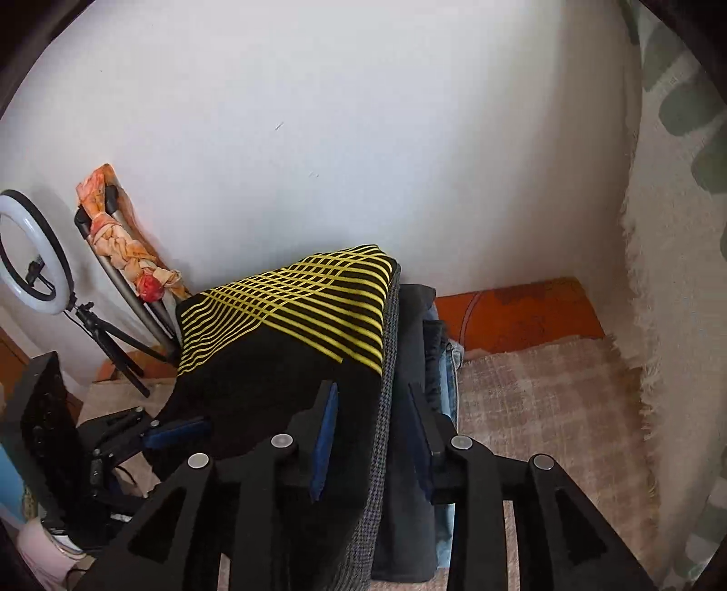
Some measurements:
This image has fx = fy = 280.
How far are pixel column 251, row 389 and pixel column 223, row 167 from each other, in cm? 19.9
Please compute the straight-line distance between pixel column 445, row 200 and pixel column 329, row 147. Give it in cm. 11.3
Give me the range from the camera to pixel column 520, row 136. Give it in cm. 17.4
